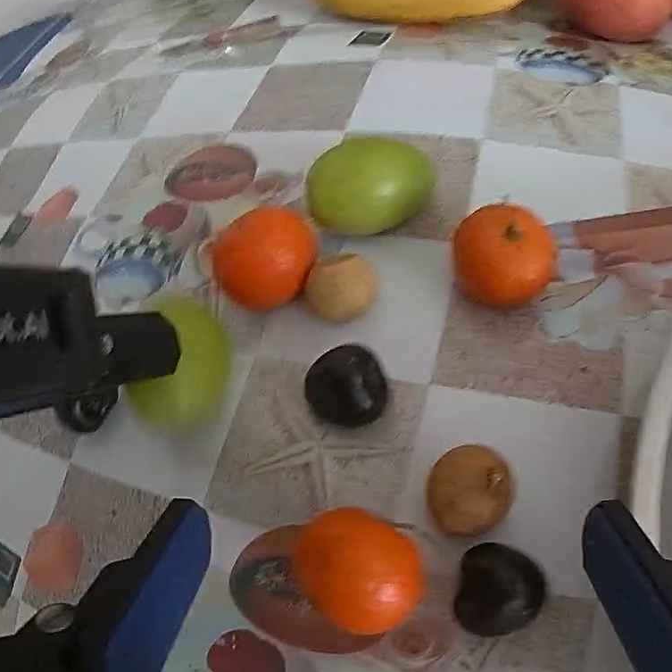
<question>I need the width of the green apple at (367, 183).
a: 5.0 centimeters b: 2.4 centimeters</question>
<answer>a</answer>
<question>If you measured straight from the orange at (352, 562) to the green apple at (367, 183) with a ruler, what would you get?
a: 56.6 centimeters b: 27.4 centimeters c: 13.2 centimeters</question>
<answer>c</answer>
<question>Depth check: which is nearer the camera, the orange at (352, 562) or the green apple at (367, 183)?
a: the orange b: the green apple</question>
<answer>a</answer>
